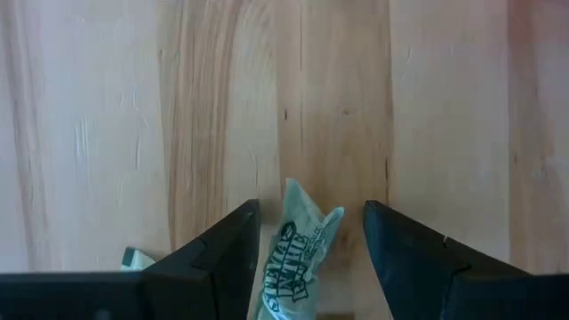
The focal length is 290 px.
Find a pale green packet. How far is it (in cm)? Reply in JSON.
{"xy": [300, 244], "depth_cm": 10.0}
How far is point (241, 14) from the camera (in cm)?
10.2
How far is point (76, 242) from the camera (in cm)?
10.7
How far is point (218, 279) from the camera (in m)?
0.06
